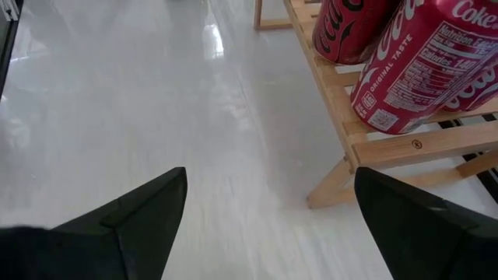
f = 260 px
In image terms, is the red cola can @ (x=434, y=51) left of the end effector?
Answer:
No
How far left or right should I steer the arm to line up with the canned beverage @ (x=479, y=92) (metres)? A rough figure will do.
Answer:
It comes to 0.18m right.
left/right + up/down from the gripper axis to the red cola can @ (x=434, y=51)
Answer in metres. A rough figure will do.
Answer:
The gripper should go 0.10m right and 0.05m up.
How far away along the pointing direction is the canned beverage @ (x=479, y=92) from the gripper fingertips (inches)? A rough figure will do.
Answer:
The canned beverage @ (x=479, y=92): 4in.
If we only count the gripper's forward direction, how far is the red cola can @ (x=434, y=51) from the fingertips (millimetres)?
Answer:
Approx. 56mm.
